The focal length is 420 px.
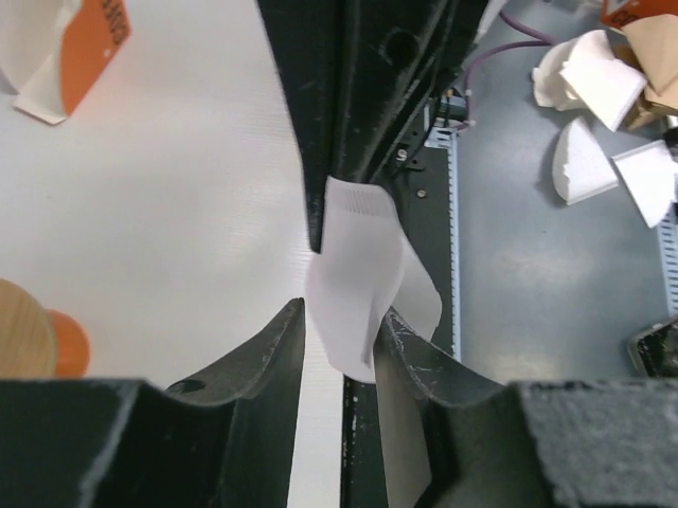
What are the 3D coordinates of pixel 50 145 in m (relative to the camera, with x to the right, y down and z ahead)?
(-0.306, -0.117, 0.428)

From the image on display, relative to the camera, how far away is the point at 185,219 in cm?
44.6

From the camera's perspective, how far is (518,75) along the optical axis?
2.012 feet

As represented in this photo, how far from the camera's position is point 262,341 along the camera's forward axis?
0.335ft

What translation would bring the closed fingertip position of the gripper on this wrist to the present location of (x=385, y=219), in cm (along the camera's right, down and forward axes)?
(1.5, -2.9, -2.1)

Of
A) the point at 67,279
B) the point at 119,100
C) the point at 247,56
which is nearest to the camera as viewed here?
the point at 67,279

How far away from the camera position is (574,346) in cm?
53.1

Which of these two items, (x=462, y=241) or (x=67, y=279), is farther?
(x=462, y=241)

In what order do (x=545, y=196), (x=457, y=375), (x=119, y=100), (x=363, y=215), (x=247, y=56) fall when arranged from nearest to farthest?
(x=457, y=375)
(x=363, y=215)
(x=119, y=100)
(x=247, y=56)
(x=545, y=196)

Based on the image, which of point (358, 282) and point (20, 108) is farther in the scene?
point (20, 108)

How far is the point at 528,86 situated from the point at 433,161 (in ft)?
0.720

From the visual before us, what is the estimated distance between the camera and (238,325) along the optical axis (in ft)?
1.428

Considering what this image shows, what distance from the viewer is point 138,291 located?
418 mm

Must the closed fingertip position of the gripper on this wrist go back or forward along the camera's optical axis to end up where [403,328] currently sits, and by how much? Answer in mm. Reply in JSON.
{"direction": "back", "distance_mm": 37}

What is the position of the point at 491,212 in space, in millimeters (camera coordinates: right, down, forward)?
(196, -60, 546)

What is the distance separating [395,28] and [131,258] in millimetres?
402

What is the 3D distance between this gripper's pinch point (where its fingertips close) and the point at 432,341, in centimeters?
36.0

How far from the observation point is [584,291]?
555mm

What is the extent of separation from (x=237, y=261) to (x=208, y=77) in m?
0.227

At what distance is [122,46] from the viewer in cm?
47.1

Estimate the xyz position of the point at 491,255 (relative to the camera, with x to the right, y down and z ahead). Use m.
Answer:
(0.191, -0.002, 0.531)

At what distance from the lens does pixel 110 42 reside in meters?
0.449

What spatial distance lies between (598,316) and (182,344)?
0.522 meters

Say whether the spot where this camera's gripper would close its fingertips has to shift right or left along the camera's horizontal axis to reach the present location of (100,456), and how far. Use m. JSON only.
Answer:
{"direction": "left", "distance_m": 0.016}

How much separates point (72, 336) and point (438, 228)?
1.337 ft

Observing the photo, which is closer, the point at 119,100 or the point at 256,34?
the point at 119,100

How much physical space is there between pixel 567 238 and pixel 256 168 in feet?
1.398
